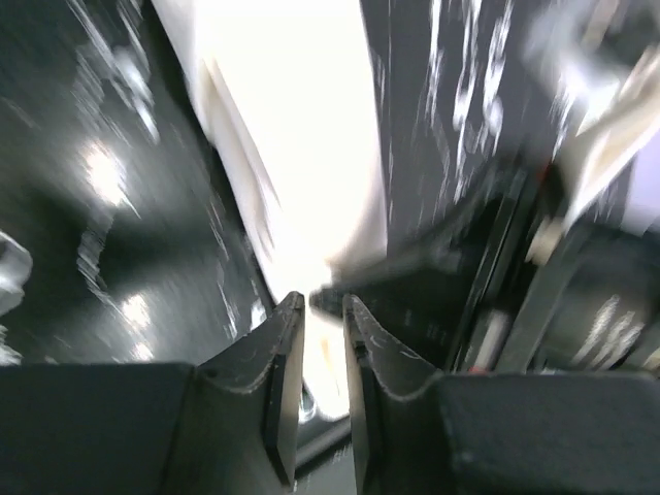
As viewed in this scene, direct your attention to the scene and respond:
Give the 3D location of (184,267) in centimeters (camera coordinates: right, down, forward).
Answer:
(-6.7, 0.7, 18.2)

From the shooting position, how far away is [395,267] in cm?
17.8

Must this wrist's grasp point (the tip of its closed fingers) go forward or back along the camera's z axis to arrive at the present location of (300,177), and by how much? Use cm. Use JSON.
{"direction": "forward", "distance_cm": 3.7}

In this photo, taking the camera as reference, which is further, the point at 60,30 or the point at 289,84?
the point at 289,84

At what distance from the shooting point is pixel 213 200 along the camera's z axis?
0.606ft

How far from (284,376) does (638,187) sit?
2.413 feet

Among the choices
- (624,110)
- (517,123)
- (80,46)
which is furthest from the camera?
(517,123)

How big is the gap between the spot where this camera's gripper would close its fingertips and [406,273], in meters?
0.044

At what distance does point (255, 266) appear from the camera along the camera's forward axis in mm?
206

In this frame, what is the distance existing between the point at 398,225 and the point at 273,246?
10.3 centimetres

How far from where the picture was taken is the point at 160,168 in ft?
0.548

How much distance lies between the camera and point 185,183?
175 millimetres

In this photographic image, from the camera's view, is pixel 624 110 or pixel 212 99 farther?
pixel 212 99

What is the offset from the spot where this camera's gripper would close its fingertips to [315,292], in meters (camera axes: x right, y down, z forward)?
(-0.007, 0.002, 0.061)

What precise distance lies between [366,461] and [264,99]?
14.8 cm

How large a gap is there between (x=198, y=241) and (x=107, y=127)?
0.193 feet

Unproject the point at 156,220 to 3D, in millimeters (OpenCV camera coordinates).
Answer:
(-74, -13, 170)

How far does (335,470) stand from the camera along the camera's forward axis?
0.278 meters

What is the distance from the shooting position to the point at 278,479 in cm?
7.6

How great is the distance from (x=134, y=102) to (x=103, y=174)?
31 millimetres

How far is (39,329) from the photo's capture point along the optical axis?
15.1 cm

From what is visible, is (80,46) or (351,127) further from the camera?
(351,127)

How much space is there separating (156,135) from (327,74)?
8.4cm

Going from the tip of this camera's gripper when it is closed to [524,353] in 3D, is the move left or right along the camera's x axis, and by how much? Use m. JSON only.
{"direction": "right", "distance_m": 0.075}

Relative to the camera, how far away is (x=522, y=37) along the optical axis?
0.324m

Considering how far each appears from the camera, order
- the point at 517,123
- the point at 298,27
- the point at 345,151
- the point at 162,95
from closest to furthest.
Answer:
the point at 162,95 < the point at 298,27 < the point at 345,151 < the point at 517,123

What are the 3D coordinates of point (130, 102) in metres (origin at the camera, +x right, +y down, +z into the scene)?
(-0.078, -0.058, 0.155)
